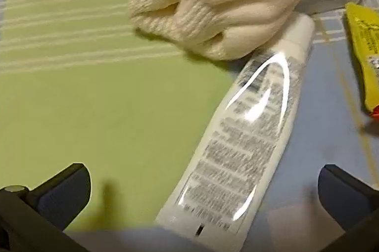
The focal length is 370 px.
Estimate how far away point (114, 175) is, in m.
0.185
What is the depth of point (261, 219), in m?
0.181
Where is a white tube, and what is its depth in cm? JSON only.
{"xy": [245, 131], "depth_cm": 19.0}
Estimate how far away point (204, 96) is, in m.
0.211
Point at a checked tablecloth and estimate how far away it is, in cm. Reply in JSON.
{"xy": [42, 111], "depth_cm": 19.7}
